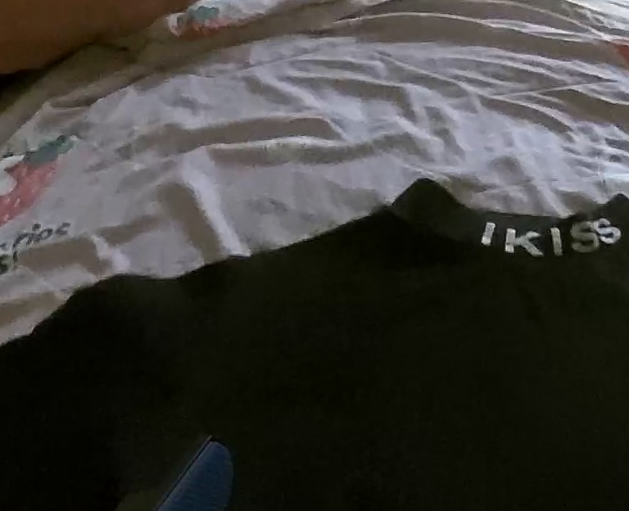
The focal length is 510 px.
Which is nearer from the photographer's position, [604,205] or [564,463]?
[564,463]

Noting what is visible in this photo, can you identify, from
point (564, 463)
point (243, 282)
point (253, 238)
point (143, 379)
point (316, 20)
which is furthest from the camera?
point (316, 20)

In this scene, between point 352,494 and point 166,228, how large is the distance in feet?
0.70

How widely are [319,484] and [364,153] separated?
0.23 m

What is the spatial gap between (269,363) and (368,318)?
0.181ft

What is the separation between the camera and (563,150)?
33.9cm

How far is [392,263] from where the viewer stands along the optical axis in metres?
0.28

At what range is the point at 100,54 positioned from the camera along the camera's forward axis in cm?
52.6

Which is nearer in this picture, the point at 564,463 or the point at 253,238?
the point at 564,463

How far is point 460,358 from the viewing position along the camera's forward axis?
229 millimetres

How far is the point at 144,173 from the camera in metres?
0.37

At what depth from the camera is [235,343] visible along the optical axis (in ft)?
0.84

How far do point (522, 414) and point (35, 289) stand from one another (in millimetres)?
311

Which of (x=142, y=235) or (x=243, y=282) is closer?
(x=243, y=282)

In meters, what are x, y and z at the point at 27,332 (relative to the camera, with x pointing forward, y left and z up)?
(0.291, 0.192, -0.043)

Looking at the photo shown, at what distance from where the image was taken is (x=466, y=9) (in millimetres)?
471

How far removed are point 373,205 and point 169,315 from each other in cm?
14.2

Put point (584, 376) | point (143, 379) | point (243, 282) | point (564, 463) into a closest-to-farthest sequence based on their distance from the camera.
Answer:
point (564, 463) → point (584, 376) → point (143, 379) → point (243, 282)

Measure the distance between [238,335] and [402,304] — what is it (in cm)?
8.7

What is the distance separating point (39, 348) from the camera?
0.862 feet

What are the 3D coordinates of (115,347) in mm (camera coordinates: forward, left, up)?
(252, 108, -45)

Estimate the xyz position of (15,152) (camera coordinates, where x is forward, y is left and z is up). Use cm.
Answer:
(43.5, 30.5, 10.6)

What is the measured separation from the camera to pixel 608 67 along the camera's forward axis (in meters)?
0.40
